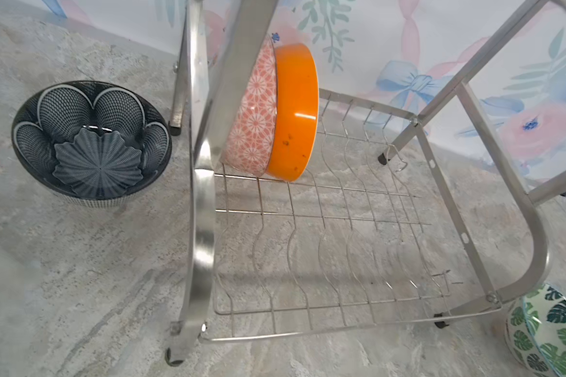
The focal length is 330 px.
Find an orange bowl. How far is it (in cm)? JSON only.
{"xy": [298, 85], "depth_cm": 25.6}
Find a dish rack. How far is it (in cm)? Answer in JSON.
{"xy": [321, 254], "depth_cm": 37.5}
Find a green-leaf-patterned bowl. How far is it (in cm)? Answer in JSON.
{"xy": [549, 336], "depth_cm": 43.6}
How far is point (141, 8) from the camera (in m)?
0.41
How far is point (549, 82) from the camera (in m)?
0.53
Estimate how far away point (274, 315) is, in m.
0.32
